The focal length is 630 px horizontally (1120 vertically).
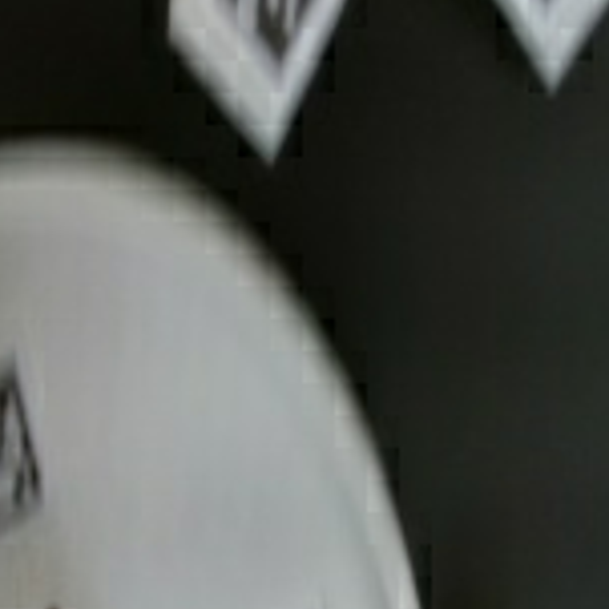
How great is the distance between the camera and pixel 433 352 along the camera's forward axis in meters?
0.174

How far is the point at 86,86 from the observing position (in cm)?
16.8

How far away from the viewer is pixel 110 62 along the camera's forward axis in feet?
0.548

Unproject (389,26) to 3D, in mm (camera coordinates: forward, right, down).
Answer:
(167, 22, -41)

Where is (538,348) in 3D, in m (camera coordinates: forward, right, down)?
(0.174, 0.064, 0.007)

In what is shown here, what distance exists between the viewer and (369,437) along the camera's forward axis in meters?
0.176

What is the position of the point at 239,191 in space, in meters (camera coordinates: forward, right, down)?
(0.170, -0.017, -0.017)

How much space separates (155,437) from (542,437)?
0.107 metres

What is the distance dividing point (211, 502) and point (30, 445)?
0.164 feet

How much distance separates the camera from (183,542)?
176 mm

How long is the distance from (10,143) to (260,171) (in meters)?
0.065

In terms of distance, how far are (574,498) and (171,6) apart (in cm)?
13.3

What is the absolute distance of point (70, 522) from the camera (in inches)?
6.93

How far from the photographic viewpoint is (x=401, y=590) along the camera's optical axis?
16.6 cm

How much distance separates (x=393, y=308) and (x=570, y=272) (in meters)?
0.048

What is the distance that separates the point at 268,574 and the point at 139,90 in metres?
0.081

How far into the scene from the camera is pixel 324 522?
17.5 centimetres

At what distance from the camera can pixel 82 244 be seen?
0.554ft
